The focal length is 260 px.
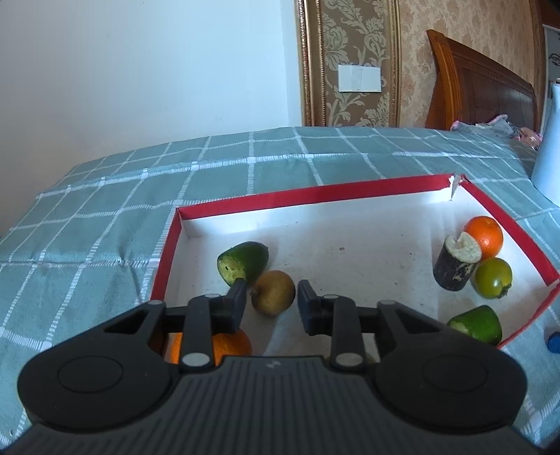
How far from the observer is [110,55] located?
514mm

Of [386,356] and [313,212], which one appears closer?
[386,356]

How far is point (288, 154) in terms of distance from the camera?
40.4 cm

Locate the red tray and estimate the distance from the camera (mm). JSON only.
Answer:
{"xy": [315, 196], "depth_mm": 244}

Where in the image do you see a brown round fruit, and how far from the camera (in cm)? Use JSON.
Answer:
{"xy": [273, 292], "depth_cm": 15.4}

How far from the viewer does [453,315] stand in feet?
0.491

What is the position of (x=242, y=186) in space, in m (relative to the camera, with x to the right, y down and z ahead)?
(-0.040, -0.045, 0.333)

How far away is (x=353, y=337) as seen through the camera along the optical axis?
0.232 ft

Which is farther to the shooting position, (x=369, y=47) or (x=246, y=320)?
(x=369, y=47)

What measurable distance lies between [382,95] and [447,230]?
0.734m

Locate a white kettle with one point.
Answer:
[550,164]

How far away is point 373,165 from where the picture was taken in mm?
366

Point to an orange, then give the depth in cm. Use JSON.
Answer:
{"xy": [228, 345], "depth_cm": 11.6}

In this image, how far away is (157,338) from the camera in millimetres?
74

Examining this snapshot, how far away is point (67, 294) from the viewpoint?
185mm

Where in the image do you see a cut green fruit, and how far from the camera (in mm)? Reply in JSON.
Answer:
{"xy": [243, 261], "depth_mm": 179}

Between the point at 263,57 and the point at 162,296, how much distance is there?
29.41 inches

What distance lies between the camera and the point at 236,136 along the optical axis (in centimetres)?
50.6

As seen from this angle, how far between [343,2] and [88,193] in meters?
0.831

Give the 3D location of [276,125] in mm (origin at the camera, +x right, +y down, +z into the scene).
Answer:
(12, -309, 803)

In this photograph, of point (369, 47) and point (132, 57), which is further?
point (369, 47)

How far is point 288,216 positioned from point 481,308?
18.3 cm
